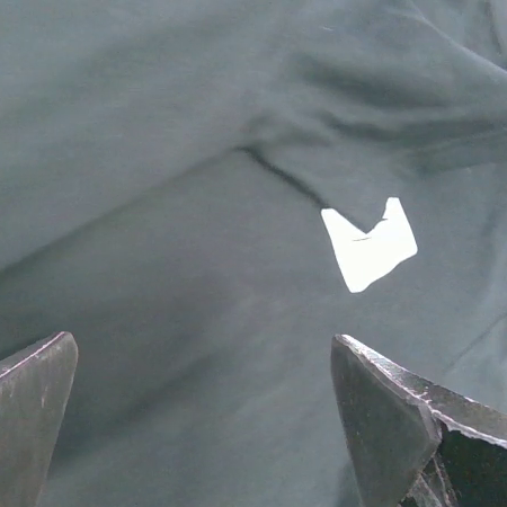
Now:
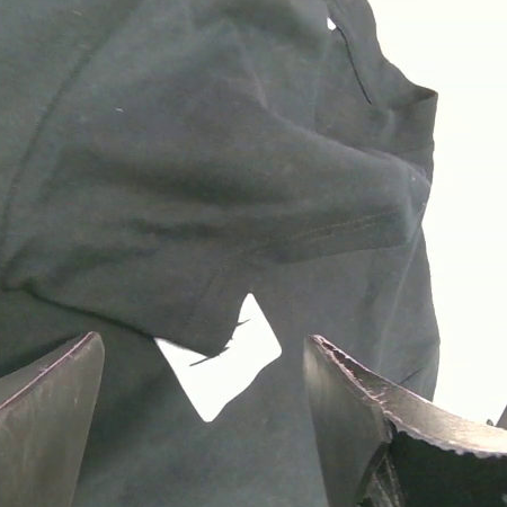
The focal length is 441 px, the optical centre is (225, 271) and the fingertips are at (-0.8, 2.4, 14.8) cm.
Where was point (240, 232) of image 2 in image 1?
[398, 136]
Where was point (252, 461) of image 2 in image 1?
[385, 338]
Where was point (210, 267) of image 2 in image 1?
[369, 166]
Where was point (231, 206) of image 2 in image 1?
[398, 110]
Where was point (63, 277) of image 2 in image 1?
[278, 146]
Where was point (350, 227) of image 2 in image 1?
[489, 138]
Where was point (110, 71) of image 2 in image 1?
[322, 2]
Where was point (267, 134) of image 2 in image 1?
[437, 49]
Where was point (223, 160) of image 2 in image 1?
[403, 66]
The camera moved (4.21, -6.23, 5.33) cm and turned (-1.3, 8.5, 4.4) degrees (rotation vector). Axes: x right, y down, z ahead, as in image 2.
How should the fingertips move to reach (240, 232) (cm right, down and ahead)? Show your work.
In image 1: (398, 136)
Lens distortion: small
With the camera's turn undone = (398, 136) rotated by (1.3, -8.5, -4.4) degrees = (317, 121)
Shift in y = 121 - 232 = -111 px
Pixels from centre = 121 - 271 = -150 px
Depth = (focal length * move down - pixels from centre * move ahead) / shift = (441 * (-6.23) - (-150) * 5.33) / (-111) = (-2747.43 - (-799.5)) / (-111) = -1947.93 / (-111) = 17.5 cm
Right of the camera = (x - centre x) * depth / focal length = (240 - 225) * 17.5 / 441 = 0.6 cm
Down from the camera = (y - centre y) * depth / focal length = (232 - 271) * 17.5 / 441 = -1.5 cm
Offset = (right, down, depth) - fingertips = (0.6, -1.5, 17.5) - (-0.8, 2.4, 14.8) = (1.4, -3.9, 2.7) cm
Would the fingertips close on that exact spot? no
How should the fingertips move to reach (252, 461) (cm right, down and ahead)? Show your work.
In image 1: (385, 338)
Lens distortion: small
With the camera's turn undone = (385, 338) rotated by (1.3, -8.5, -4.4) degrees = (318, 316)
Shift in y = 316 - 461 = -145 px
Pixels from centre = 316 - 271 = 45 px
Depth = (focal length * move down - pixels from centre * move ahead) / shift = (441 * (-6.23) - 45 * 5.33) / (-145) = (-2747.43 - 239.85) / (-145) = -2987.28 / (-145) = 20.6 cm
Right of the camera = (x - centre x) * depth / focal length = (252 - 225) * 20.6 / 441 = 1.3 cm
Down from the camera = (y - centre y) * depth / focal length = (461 - 271) * 20.6 / 441 = 8.9 cm
Offset = (right, down, depth) - fingertips = (1.3, 8.9, 20.6) - (-0.8, 2.4, 14.8) = (2.1, 6.5, 5.8) cm
Would the fingertips close on that exact spot? no
